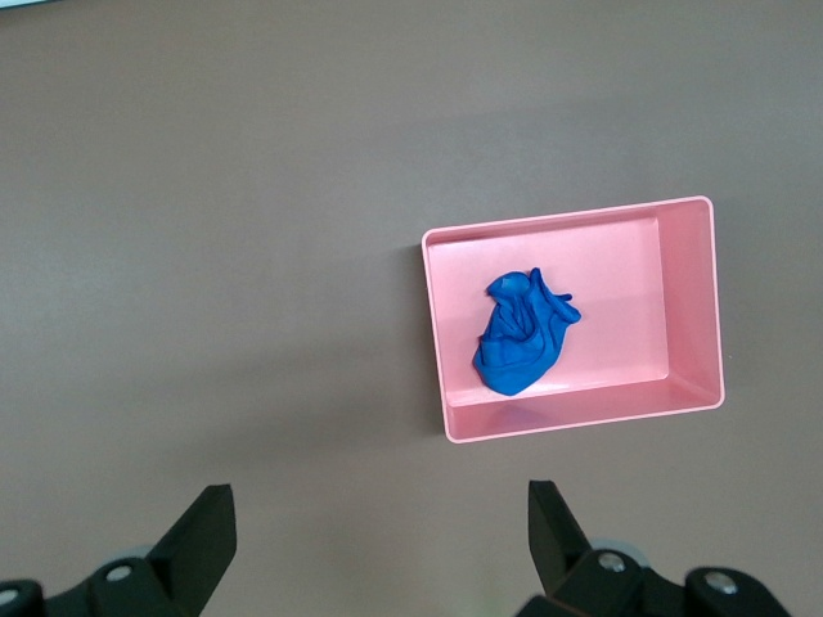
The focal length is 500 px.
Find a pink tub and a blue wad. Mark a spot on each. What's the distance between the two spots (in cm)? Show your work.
Pink tub: pixel (689, 301), depth ≈ 59.1 cm
Blue wad: pixel (521, 333), depth ≈ 61.9 cm
Gap across the image ≈ 20.0 cm
Depth gap = 61.9 − 59.1 = 2.8 cm
Straight-line distance = √(gap across the image² + depth gap²) = √(20.0² + 2.8²) = 20.2 cm
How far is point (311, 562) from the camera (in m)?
0.681
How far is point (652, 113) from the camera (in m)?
0.617
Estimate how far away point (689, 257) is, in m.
0.579
